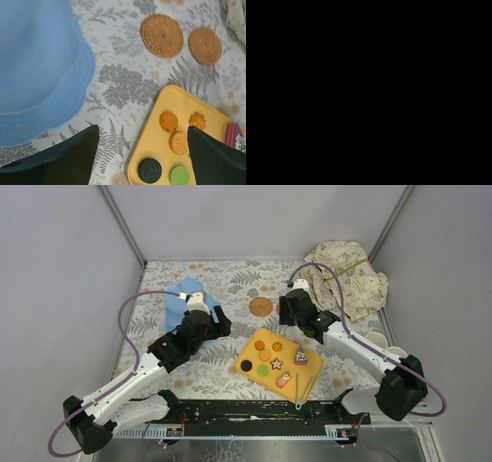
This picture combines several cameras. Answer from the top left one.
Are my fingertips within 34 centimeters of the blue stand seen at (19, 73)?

Yep.

